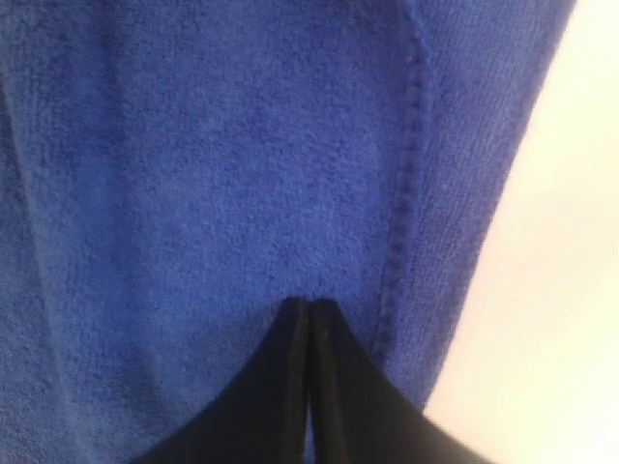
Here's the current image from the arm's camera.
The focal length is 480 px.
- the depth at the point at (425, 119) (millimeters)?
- roughly 105 millimetres
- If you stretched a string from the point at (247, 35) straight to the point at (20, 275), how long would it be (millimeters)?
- roughly 80 millimetres
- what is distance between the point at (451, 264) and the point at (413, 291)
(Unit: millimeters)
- roughly 11 millimetres
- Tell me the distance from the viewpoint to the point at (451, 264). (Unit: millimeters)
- roughly 112 millimetres
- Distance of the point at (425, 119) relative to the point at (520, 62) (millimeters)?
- roughly 23 millimetres
